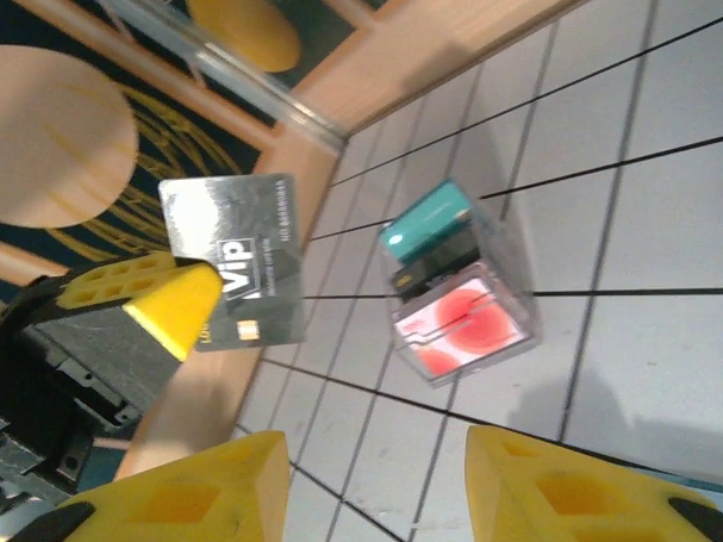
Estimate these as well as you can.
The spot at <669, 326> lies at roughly 259 millimeters from the camera.
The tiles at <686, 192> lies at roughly 285 millimeters from the camera.
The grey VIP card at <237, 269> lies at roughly 210 millimeters from the camera.
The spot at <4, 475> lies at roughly 176 millimeters from the camera.
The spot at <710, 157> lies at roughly 282 millimeters from the camera.
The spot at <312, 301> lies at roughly 654 millimeters from the camera.
